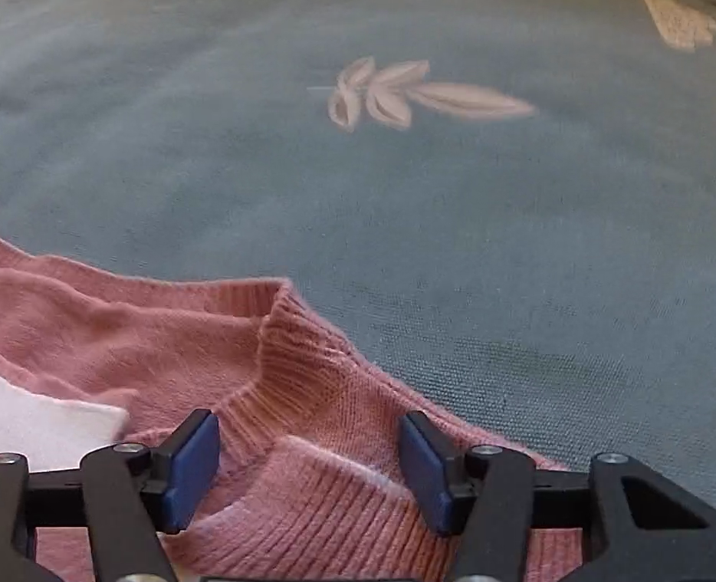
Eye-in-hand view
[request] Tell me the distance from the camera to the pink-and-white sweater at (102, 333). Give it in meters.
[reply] 0.191
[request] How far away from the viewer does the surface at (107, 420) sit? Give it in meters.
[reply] 0.156
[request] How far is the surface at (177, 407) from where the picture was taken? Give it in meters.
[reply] 0.168
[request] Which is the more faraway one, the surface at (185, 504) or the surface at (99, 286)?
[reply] surface at (99, 286)
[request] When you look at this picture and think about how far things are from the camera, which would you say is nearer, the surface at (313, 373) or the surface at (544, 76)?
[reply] surface at (313, 373)
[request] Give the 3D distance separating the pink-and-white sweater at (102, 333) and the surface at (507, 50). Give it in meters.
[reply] 0.289
